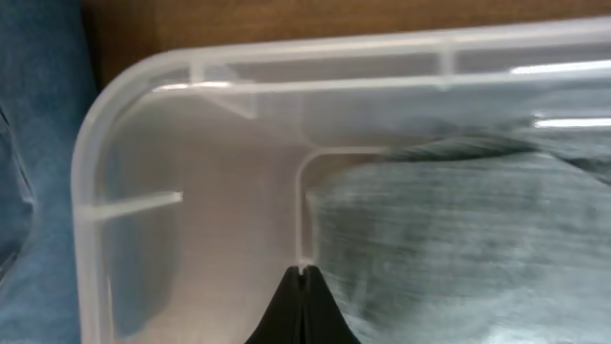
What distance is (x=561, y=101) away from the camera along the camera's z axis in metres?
0.154

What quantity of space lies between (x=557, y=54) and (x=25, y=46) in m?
0.285

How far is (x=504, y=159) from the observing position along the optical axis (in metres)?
0.156

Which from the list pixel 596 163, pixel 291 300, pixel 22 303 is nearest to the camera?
pixel 291 300

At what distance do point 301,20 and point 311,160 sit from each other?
8.5 centimetres

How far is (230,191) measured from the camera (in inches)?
8.05

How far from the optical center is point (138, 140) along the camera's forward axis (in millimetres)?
206

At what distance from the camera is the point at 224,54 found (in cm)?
18.7

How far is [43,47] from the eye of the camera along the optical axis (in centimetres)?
17.6

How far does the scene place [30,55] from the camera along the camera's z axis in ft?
0.575

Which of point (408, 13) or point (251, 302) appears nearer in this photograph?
point (408, 13)

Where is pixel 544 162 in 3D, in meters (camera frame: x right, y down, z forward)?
(0.118, -0.005, 0.152)

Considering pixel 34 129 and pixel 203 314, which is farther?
pixel 203 314

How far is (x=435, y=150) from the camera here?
168 millimetres

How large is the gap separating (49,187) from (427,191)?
211 mm

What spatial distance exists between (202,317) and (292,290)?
17.2 cm

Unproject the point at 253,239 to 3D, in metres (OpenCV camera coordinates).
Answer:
(-0.035, 0.044, 0.203)

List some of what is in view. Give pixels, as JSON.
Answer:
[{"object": "pale jeans", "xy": [458, 238]}]
